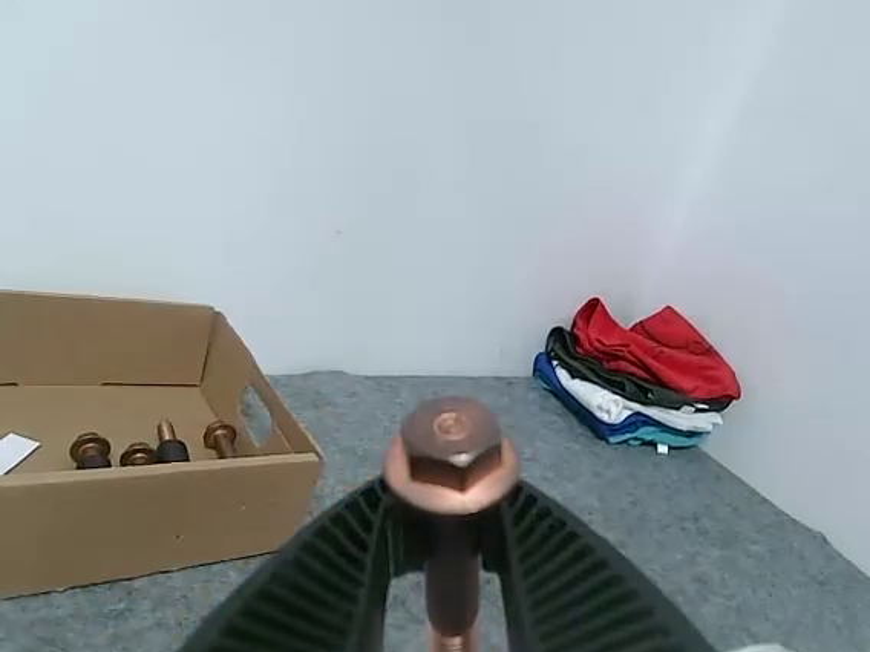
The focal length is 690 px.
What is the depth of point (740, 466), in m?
0.762
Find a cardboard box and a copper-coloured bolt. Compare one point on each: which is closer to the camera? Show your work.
Cardboard box: pixel (103, 365), depth ≈ 47.1 cm
Copper-coloured bolt: pixel (451, 464), depth ≈ 11.3 cm
Compare the depths: 11.3 < 47.1
Answer: copper-coloured bolt
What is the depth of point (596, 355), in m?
0.744
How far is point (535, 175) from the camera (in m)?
0.649
